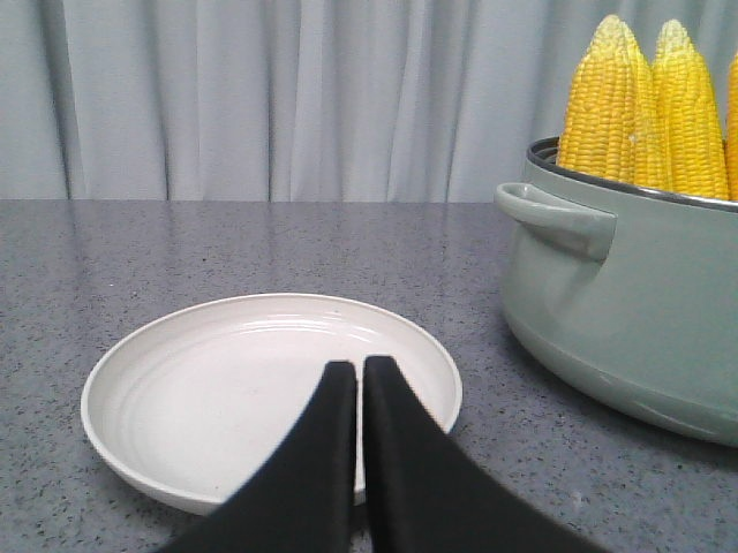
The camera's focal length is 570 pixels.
point (121,426) → point (122,82) length (mm): 522
point (121,426) depth from viewpoint (mm): 287
Distance (point (663,116), point (571,532)) (mm): 427
which farther point (556,210) vs point (122,82): point (122,82)
which nearer point (171,55) vs point (663,116): point (663,116)
point (571,532) distance to camera (mm): 61
Euclidean point (695,222)–point (556,210) (mm): 61
camera depth of point (695,222) (mm): 265
